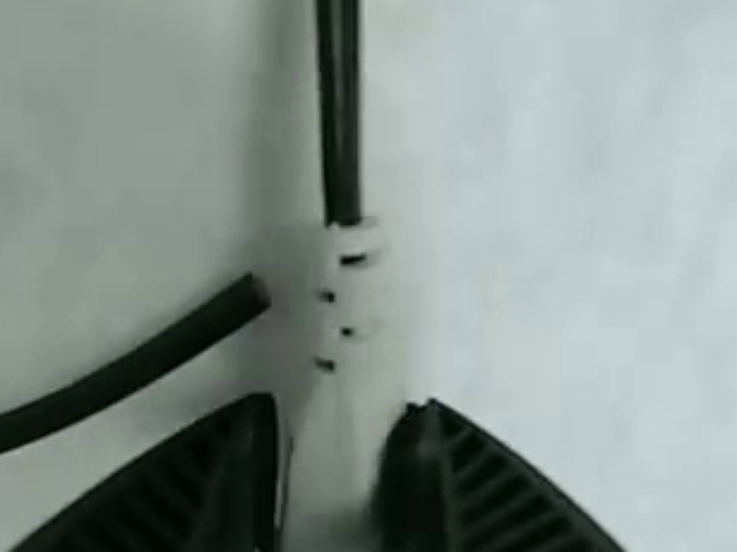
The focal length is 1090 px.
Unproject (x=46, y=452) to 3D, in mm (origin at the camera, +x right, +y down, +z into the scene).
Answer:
(-37, 20, 125)

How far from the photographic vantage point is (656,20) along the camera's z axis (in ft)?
0.39

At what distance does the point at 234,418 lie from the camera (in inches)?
4.75

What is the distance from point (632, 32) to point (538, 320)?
33mm

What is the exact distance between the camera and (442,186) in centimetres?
12.1

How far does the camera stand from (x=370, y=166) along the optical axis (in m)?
0.12

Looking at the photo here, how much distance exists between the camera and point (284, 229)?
0.394 ft

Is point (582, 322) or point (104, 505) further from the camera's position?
point (582, 322)

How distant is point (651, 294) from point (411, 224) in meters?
0.03

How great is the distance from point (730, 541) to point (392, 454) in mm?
47

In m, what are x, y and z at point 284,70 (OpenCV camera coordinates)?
(-0.009, -0.022, 0.115)

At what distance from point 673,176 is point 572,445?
0.03 metres

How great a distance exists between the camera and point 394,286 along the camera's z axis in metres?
0.12

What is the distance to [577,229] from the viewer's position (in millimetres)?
124

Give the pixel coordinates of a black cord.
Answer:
(222, 315)

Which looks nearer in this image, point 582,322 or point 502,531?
point 502,531

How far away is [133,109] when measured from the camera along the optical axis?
114 mm
